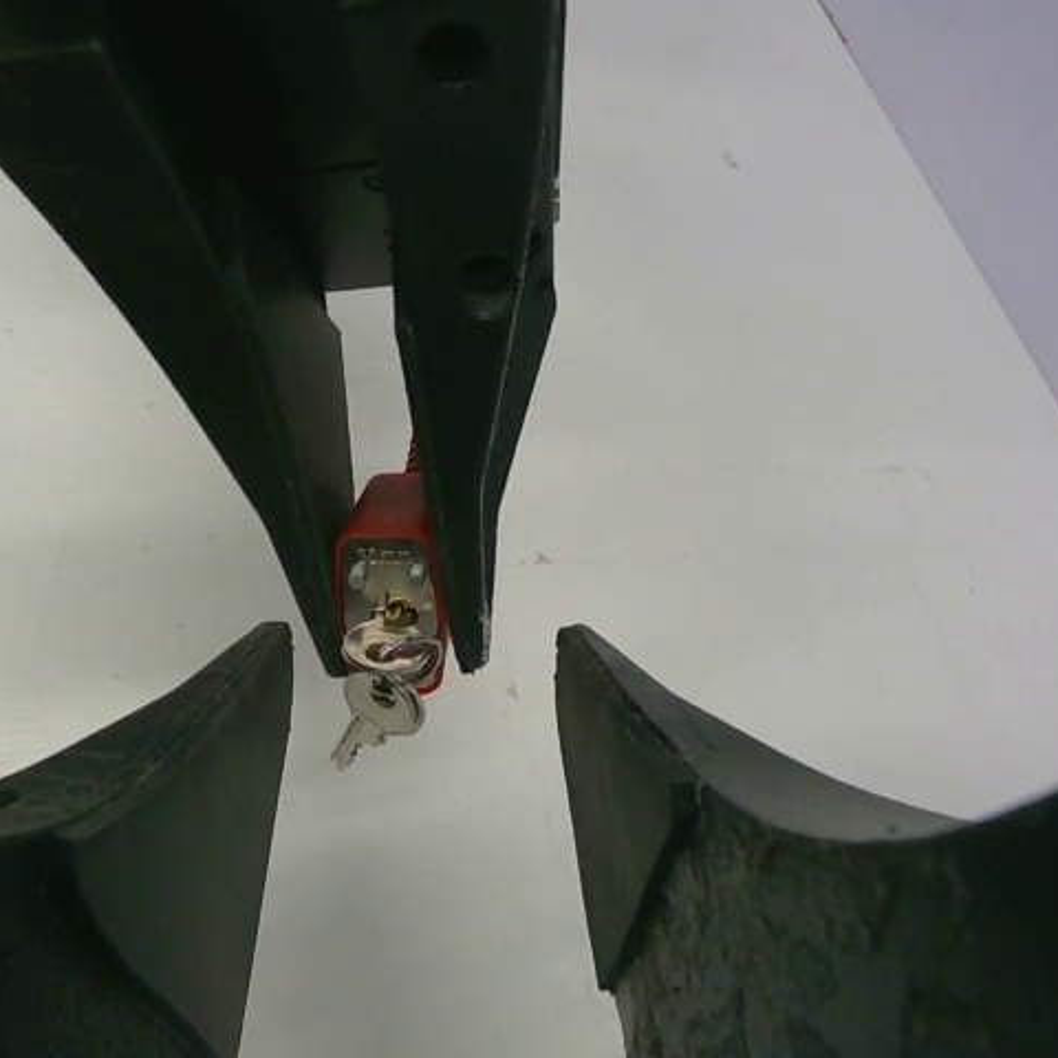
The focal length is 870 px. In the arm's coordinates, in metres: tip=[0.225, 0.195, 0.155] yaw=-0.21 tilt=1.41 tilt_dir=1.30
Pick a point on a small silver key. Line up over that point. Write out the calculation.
Small silver key: pixel (386, 706)
Going straight down, the gripper lands at: (421, 648)
Offset right in the image: about -0.003 m
Offset up in the image: about -0.009 m
Image right, in the arm's axes = (cos(yaw), sin(yaw)) = (cos(-0.21), sin(-0.21)) = (0.978, -0.208)
Image up, in the arm's axes = (-sin(yaw), cos(yaw)) = (0.208, 0.978)
Move = offset right * image right + offset up * image up = -0.003 * (0.978, -0.208) + (-0.009) * (0.208, 0.978) = (-0.005, -0.008) m
Target = tip + move = (0.225, 0.195) + (-0.005, -0.008) = (0.220, 0.187) m
Distance to move = sqrt((-0.005)^2 + (-0.008)^2) = 0.009 m
Already lined up (within 0.02 m)? 0.009 < 0.02, so yes
